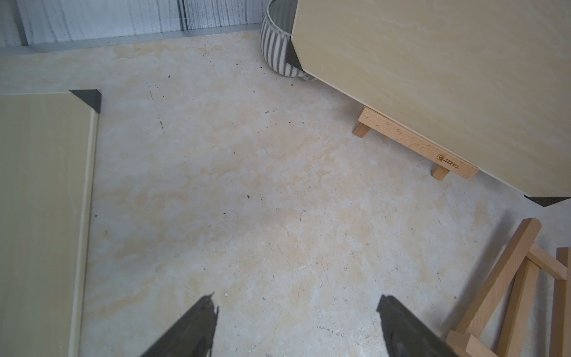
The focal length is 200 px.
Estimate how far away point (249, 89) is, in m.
0.33
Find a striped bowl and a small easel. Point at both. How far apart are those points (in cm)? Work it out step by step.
Striped bowl: pixel (272, 56), depth ≈ 30.6 cm
Small easel: pixel (451, 162), depth ≈ 28.7 cm
Difference in the image plane ≈ 30.2 cm
Depth difference = 30.6 − 28.7 = 1.9 cm
Distance = √(difference in the image plane² + depth difference²) = √(30.2² + 1.9²) = 30.3 cm
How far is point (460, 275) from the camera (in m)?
0.30
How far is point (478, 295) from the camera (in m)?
0.28
